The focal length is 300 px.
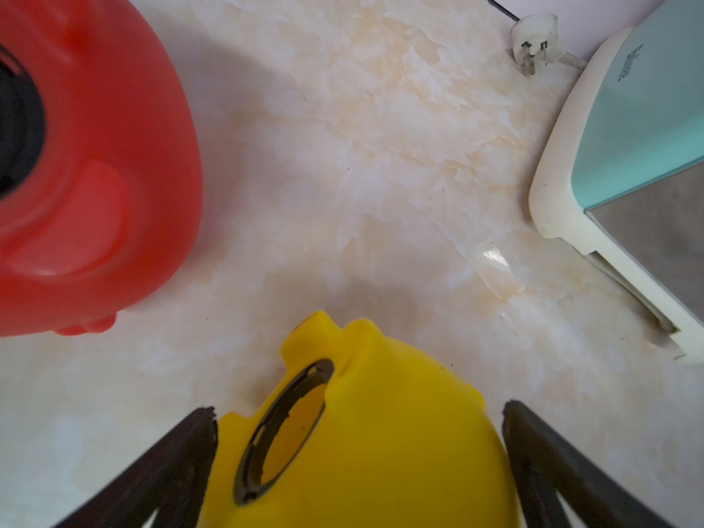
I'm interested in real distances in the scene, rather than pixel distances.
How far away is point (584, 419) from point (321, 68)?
0.301 m

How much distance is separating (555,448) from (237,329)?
14.2 centimetres

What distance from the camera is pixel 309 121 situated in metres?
0.200

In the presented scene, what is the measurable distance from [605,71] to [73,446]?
44.1cm

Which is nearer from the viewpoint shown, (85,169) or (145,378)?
(85,169)

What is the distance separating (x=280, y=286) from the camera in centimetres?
17.2

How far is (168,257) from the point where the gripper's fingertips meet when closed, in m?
0.085

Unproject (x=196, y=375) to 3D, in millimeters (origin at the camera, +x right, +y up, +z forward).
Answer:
(-77, -52, 151)

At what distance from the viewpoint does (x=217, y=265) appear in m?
0.165

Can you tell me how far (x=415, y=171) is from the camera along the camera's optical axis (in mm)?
216

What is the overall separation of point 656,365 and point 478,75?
10.73 inches

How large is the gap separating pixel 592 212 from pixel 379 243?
0.147 m

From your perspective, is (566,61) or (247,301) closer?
(247,301)

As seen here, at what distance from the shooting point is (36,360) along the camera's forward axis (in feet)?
0.444

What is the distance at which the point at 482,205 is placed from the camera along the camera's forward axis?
0.227 m

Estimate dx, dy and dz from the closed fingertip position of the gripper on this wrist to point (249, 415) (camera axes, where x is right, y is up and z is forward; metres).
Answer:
(-0.054, -0.024, 0.056)

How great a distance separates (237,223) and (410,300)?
0.377 feet

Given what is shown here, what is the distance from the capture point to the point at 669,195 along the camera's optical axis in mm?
161

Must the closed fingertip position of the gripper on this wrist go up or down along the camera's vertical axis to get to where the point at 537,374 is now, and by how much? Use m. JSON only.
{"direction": "down", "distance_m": 0.024}

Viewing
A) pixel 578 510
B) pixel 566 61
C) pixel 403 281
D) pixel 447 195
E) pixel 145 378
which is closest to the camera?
pixel 578 510

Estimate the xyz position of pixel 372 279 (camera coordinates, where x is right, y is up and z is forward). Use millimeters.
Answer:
(13, -8, 188)

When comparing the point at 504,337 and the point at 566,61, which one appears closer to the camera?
the point at 504,337

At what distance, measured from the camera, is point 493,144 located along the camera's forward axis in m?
0.244

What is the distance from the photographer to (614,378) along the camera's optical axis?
0.738 feet

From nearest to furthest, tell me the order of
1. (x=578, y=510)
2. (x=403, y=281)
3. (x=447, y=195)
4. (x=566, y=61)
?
(x=578, y=510) < (x=403, y=281) < (x=447, y=195) < (x=566, y=61)

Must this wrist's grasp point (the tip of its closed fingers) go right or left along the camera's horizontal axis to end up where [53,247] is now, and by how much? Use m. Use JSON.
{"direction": "left", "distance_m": 0.072}

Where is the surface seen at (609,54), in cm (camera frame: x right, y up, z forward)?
(24.9, 18.9, 27.4)
